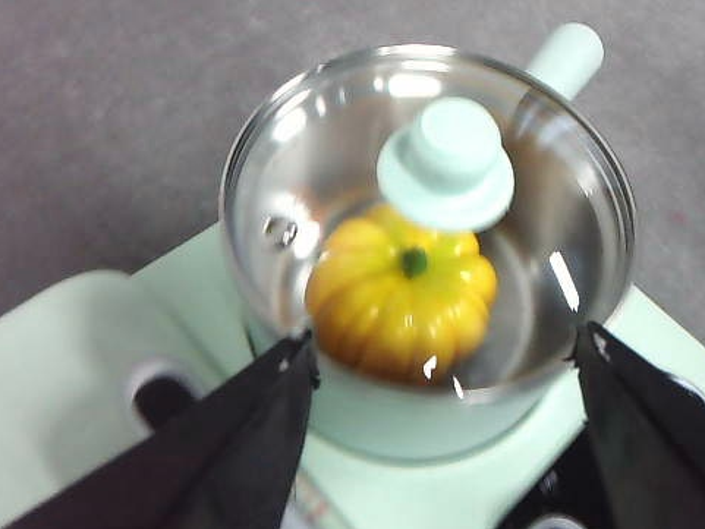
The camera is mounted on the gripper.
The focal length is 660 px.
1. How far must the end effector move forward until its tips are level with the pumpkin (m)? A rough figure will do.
0.13
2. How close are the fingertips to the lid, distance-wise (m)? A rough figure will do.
0.11
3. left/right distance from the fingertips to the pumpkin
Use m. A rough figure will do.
left: 0.02
